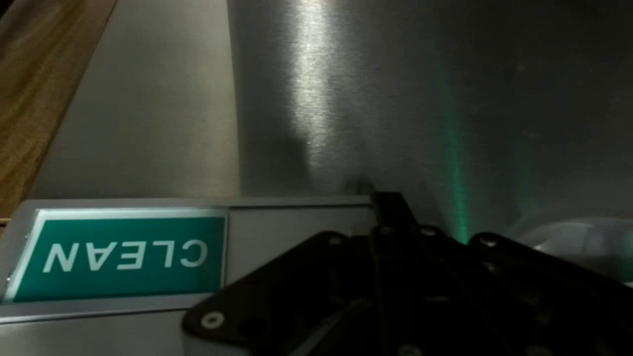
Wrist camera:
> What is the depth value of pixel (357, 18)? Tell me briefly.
The depth of pixel (357, 18) is 310 mm.
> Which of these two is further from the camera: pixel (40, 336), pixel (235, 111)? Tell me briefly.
Ranking pixel (40, 336) and pixel (235, 111) by depth, the farther comes out as pixel (235, 111).
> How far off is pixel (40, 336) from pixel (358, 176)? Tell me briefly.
Measured in 3D, the distance from pixel (358, 176) to pixel (40, 336) is 152 mm.
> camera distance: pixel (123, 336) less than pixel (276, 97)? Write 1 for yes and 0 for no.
1
